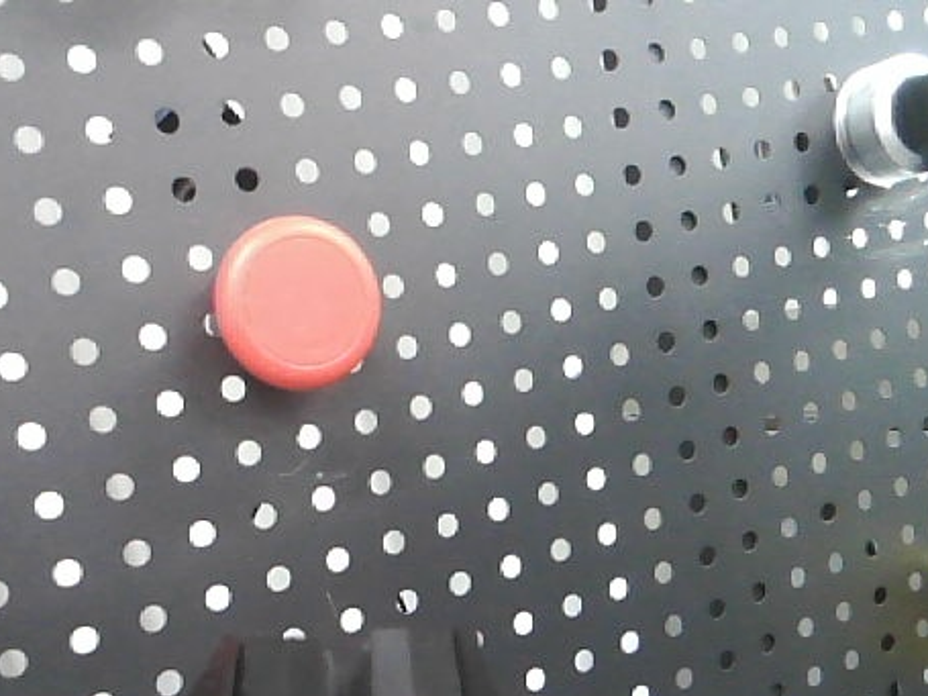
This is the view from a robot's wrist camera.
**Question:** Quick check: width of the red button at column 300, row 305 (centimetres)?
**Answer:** 4.1

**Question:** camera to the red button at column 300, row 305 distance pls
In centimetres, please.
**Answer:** 23.2

